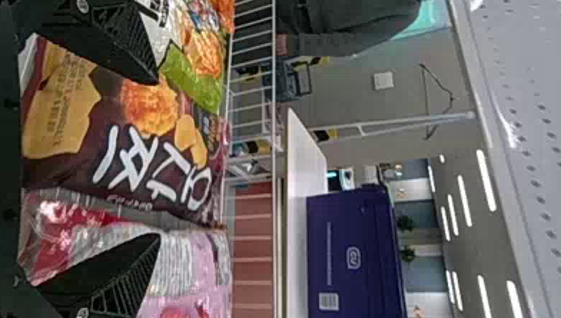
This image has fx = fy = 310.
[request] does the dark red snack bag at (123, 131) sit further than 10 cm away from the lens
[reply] Yes
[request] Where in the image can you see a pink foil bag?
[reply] (181, 288)
